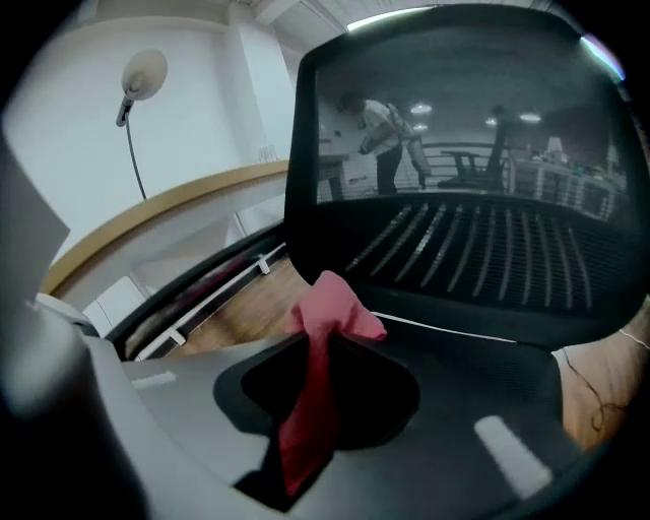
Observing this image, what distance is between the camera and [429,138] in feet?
0.359

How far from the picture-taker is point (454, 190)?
112mm

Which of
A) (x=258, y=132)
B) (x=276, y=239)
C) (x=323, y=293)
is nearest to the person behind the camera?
(x=323, y=293)

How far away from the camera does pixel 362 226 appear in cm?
16.7

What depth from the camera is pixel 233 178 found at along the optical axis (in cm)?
21.8

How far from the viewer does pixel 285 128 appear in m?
1.119

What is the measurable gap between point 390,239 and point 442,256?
59 mm

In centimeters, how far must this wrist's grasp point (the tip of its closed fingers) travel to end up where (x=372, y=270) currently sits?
10.9

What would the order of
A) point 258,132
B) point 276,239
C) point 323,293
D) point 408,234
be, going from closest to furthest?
1. point 323,293
2. point 408,234
3. point 276,239
4. point 258,132

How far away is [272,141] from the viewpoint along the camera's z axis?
1.052 m

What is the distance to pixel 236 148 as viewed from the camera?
1045 millimetres

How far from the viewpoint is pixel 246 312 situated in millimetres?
1001

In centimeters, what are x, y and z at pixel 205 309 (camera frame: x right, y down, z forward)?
(-91.9, 41.7, 100.5)

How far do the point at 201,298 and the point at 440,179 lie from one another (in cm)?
27.4

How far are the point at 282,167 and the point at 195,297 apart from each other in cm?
29.4

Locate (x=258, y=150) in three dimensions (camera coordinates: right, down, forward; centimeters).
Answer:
(-27.9, -46.3, 56.6)

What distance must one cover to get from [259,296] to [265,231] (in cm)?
108.4

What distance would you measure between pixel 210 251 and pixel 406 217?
1280 millimetres

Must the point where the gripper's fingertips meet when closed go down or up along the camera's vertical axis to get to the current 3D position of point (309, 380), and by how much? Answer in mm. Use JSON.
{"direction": "down", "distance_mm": 39}

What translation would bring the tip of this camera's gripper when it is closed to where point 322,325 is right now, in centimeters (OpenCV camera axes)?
(0.7, -0.4, -0.4)

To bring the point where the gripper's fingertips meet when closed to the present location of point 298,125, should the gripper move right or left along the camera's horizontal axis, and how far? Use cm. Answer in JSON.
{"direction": "left", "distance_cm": 2.8}

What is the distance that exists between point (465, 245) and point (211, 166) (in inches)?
56.91

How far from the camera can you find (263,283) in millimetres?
1267

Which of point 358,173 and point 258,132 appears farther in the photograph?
point 258,132

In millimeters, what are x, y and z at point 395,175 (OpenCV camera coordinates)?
(75, -83, 137)

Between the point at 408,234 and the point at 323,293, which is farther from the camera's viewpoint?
the point at 408,234

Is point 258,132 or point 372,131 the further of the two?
point 258,132
